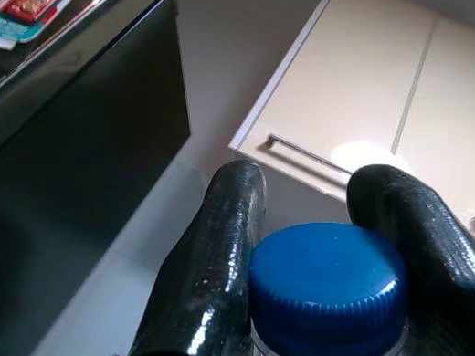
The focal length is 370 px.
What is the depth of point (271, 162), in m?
0.707
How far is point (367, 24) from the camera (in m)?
0.937
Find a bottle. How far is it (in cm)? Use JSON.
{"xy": [327, 290], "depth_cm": 6.1}
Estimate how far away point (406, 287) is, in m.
0.063
